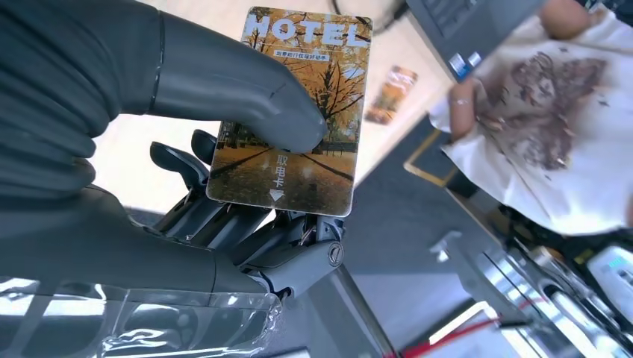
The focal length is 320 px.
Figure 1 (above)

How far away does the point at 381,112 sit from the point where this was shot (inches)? ~18.8 inches
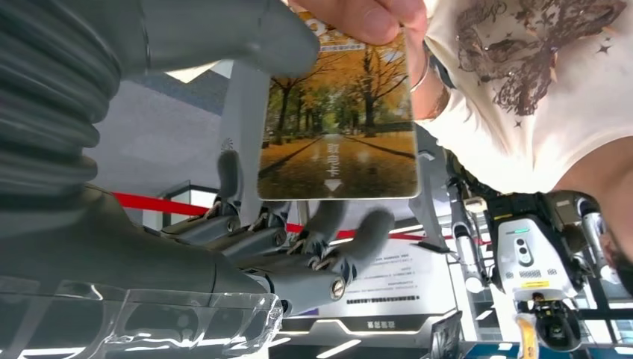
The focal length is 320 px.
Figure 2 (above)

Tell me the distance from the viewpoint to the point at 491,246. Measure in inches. ~67.6 inches
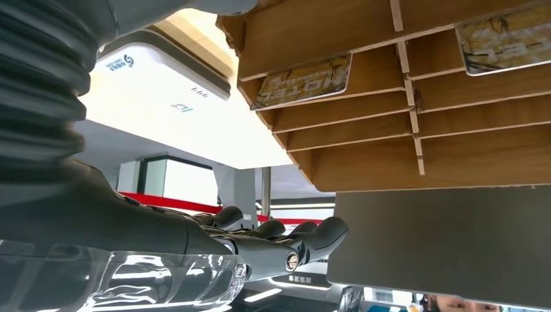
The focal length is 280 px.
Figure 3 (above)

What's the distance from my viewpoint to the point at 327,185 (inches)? ~10.7 inches
